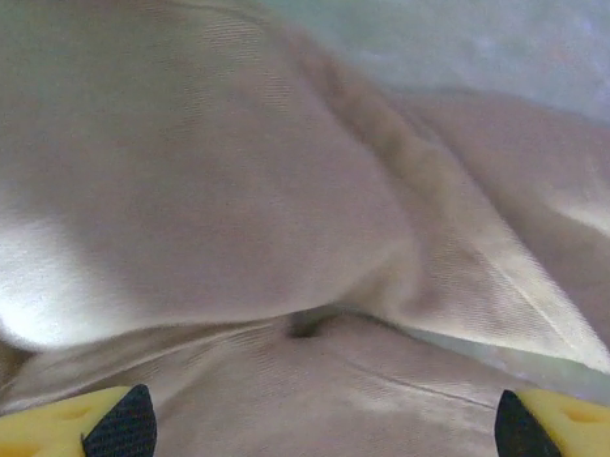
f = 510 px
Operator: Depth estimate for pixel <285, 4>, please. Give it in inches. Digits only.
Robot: 9.4
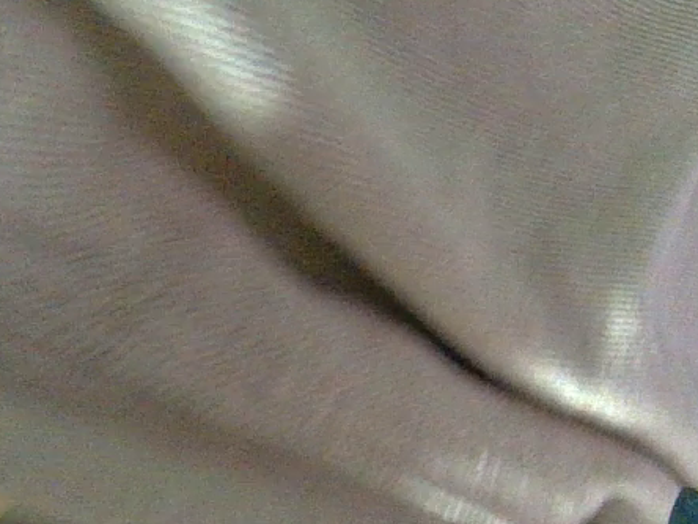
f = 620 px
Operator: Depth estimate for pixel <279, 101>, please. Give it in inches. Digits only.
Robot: 4.3
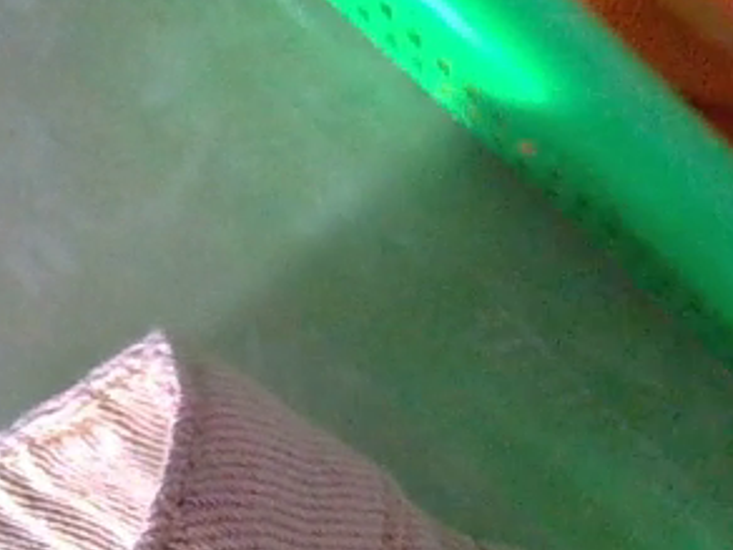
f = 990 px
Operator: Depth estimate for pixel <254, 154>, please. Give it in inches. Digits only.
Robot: 8.1
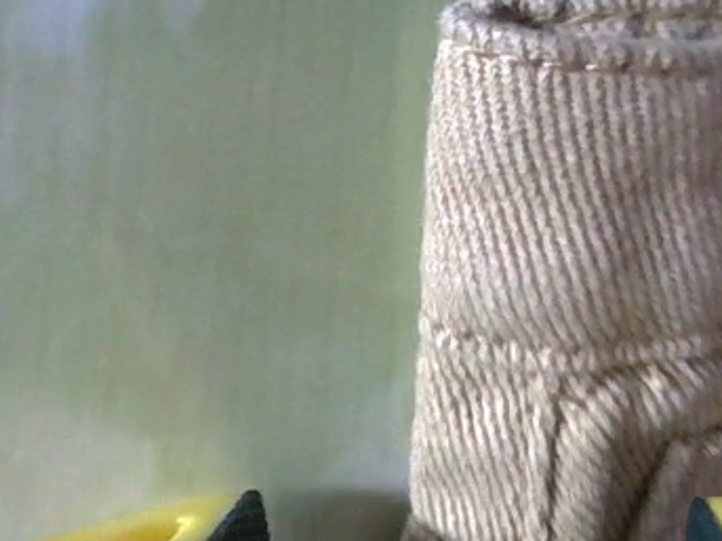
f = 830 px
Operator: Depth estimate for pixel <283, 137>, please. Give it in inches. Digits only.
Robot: 3.3
